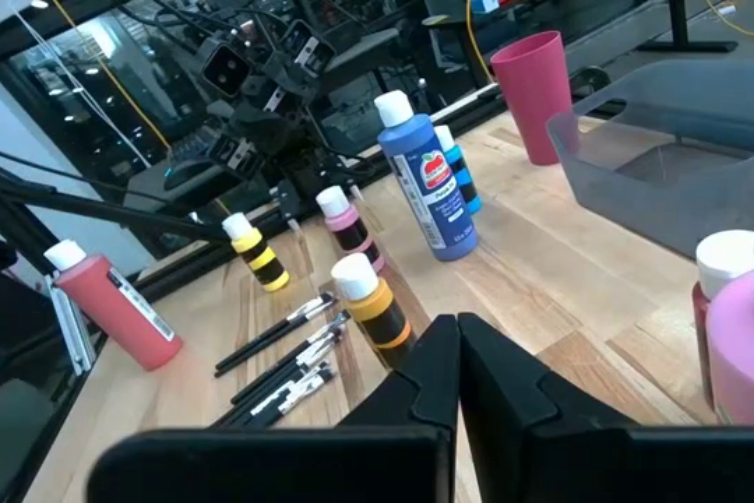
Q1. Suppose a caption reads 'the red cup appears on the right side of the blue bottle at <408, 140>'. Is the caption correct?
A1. yes

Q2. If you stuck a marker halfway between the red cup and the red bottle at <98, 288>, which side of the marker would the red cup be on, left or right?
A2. right

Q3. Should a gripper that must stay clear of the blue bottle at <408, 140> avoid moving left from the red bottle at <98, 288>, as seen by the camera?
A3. no

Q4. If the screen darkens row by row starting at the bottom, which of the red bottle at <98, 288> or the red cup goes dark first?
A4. the red bottle

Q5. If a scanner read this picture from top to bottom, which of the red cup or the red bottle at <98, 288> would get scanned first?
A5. the red cup

